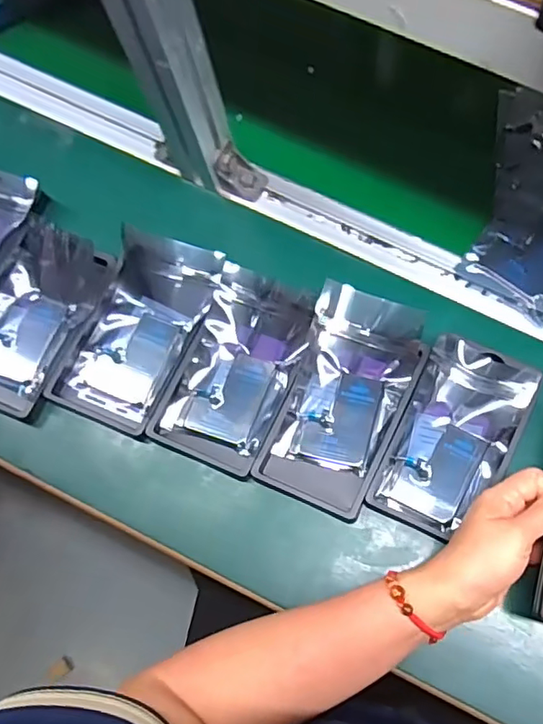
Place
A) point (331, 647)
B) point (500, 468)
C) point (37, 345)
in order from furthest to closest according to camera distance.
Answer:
point (37, 345) > point (500, 468) > point (331, 647)

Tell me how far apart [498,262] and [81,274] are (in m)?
0.357

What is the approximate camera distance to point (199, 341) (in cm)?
49.5

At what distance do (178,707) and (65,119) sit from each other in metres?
0.533

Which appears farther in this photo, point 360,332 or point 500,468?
point 360,332

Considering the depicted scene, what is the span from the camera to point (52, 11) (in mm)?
694

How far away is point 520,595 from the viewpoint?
1.256ft

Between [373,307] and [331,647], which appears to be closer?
[331,647]

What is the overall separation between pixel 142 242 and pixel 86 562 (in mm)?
917

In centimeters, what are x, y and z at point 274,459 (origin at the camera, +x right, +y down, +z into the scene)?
(0.5, 8.2, 44.7)

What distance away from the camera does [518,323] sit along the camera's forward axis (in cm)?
47.4

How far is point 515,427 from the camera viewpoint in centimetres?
42.0

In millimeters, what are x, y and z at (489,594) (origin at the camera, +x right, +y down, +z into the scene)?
(144, 154, 329)

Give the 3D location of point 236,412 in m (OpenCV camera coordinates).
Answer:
(-0.026, 0.047, 0.471)

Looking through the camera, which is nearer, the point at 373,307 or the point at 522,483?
the point at 522,483

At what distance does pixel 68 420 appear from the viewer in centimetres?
48.9

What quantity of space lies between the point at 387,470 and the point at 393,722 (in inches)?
9.29

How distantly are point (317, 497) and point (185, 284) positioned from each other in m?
0.214

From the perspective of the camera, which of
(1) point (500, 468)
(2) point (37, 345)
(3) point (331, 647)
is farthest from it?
(2) point (37, 345)

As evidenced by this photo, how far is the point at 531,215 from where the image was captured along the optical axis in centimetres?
49.2

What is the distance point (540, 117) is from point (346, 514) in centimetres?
40.9

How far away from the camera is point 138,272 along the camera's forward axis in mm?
528

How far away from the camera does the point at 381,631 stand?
337 mm
